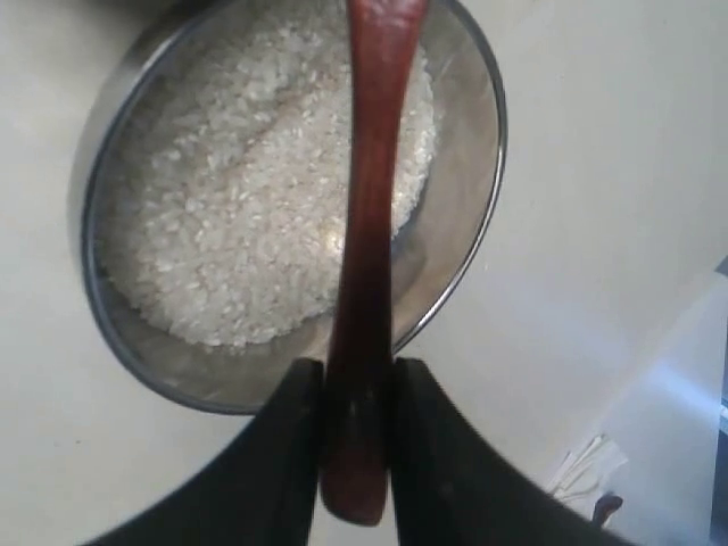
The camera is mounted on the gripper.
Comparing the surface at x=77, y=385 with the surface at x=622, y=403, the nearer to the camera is the surface at x=77, y=385.
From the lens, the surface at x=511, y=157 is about 12.0 in away.
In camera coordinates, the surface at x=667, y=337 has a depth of 23.0 in.
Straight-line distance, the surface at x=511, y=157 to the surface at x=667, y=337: 15.4 in.
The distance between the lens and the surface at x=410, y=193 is 8.4 in.
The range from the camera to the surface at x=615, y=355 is 20.8 in.
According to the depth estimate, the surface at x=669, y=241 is 18.9 in from the camera.
